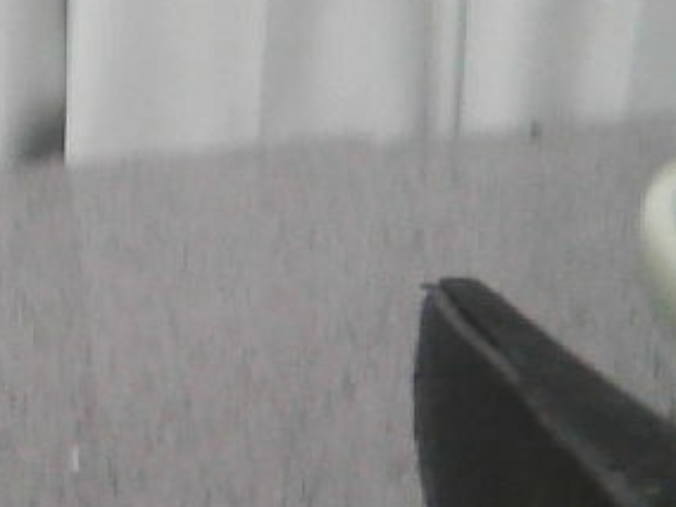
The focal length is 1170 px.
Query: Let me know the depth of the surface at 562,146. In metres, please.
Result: 0.547
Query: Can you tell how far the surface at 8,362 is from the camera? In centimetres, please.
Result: 36.6
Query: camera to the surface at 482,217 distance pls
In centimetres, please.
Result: 47.4
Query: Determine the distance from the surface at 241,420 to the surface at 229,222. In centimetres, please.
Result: 12.9
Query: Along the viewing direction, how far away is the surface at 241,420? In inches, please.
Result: 13.6
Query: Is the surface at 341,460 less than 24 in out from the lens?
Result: Yes
